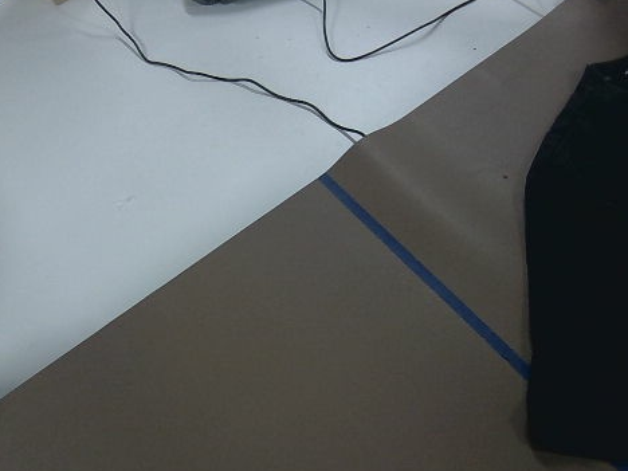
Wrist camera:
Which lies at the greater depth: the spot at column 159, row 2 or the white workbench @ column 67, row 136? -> The spot at column 159, row 2.
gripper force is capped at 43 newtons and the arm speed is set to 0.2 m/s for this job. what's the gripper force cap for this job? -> the gripper force is capped at 43 newtons.
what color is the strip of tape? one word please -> blue
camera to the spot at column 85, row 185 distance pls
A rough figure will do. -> Around 75 cm.
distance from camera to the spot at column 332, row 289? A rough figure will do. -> Around 53 cm.
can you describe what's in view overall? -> a brown sheet covers the lower part of the view, with a strip of tape running diagonally across it. a white surface with thin cables on it fills the upper left. a large dark item sits along the right edge.
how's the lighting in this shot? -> it's a bit dim and uneven, with the dark item on the right losing most of its detail.
